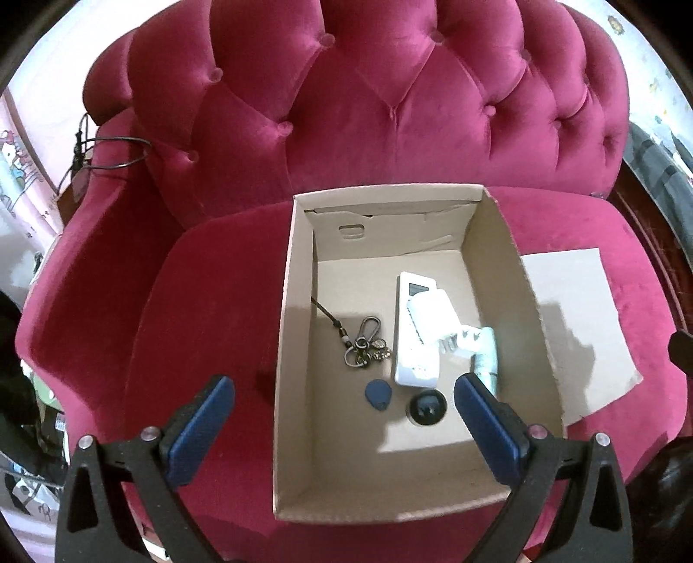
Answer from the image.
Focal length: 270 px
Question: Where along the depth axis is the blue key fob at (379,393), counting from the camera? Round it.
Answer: ~27 centimeters

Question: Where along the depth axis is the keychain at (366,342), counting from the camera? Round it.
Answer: ~30 centimeters

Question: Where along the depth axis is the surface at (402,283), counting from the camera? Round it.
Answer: ~31 centimeters

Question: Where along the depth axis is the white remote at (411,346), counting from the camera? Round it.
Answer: ~27 centimeters

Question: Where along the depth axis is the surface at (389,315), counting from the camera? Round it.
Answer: ~32 centimeters

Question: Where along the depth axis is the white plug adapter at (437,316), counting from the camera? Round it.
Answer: ~26 centimeters

